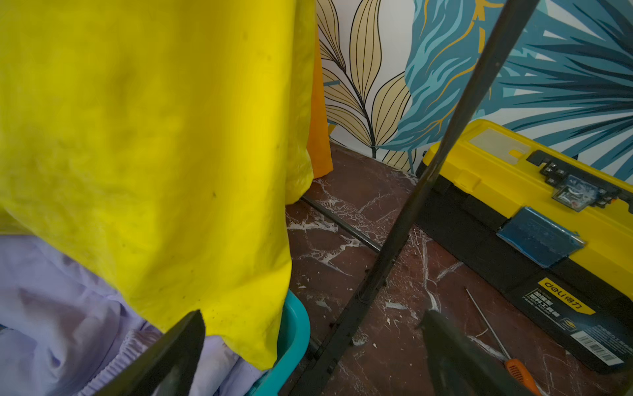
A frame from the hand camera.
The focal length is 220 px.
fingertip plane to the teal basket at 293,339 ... 2.7 in
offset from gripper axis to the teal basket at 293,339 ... left by 0.7 in, down by 4.7 in
